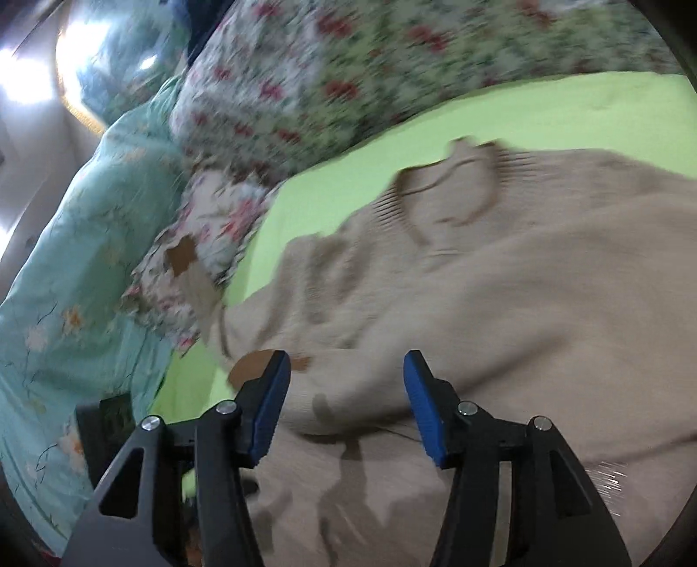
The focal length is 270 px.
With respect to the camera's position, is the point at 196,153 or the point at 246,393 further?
the point at 196,153

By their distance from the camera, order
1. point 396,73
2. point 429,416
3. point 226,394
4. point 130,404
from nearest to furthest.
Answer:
point 429,416 → point 396,73 → point 226,394 → point 130,404

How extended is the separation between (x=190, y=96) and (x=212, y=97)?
8.3 cm

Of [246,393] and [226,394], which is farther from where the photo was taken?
[226,394]

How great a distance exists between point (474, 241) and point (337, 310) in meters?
0.13

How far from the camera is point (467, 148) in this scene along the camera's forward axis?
185mm

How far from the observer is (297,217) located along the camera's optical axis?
395mm

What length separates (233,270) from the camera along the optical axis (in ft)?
1.65

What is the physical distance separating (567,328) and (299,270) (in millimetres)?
243

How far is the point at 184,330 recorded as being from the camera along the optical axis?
514mm

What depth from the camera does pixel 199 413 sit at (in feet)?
1.16

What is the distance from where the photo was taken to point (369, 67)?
0.25 meters

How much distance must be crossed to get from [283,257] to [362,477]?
236mm

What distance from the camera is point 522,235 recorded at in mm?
148

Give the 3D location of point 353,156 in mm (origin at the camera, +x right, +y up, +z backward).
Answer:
(11, 194, -358)

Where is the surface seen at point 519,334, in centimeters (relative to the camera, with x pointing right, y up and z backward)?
(9.4, -2.4, -12.3)

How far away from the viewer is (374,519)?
0.12 m

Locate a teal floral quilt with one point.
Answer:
(65, 262)
